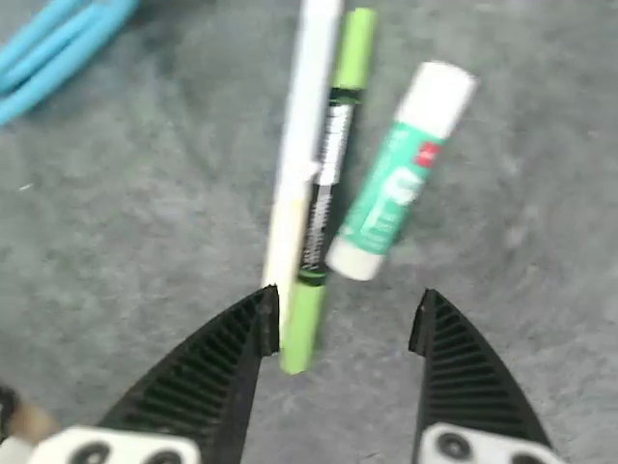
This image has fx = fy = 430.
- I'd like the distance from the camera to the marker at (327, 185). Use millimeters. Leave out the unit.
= 169
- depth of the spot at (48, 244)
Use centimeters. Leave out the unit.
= 16.8
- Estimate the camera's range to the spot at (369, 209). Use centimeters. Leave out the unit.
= 16.6
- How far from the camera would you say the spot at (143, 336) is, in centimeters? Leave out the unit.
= 18.4
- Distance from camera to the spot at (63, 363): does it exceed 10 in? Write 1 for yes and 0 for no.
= 0
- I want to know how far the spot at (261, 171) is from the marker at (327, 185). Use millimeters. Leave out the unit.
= 27
